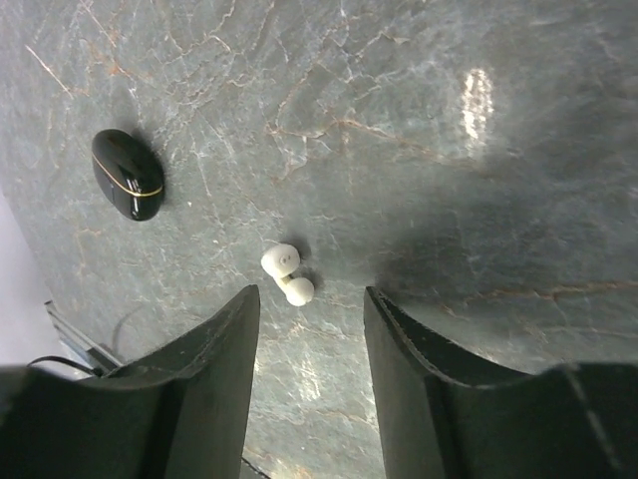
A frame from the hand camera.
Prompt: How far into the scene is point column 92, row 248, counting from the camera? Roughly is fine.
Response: Roughly 0.37 meters

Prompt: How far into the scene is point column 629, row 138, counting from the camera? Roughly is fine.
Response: Roughly 0.08 meters

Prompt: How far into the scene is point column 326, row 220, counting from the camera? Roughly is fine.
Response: Roughly 0.15 meters

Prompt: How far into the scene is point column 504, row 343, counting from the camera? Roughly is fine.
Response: Roughly 0.12 meters

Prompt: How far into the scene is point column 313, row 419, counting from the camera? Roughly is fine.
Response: Roughly 0.22 meters

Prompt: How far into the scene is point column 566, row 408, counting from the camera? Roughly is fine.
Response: Roughly 0.04 meters

